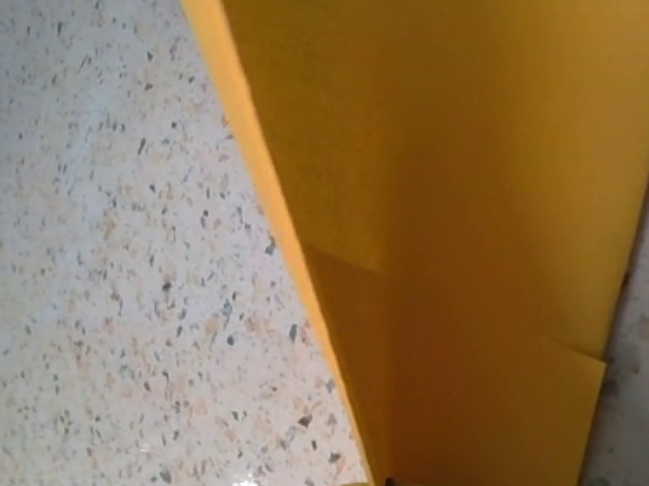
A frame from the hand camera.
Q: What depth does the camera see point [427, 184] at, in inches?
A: 3.3 inches
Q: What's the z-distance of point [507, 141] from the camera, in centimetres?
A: 8.0 centimetres
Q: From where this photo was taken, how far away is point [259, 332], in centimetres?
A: 12.8 centimetres
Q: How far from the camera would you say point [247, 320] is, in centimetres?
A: 13.1 centimetres
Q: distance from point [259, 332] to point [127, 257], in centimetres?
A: 5.7 centimetres
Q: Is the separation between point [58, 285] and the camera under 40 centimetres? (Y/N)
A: Y
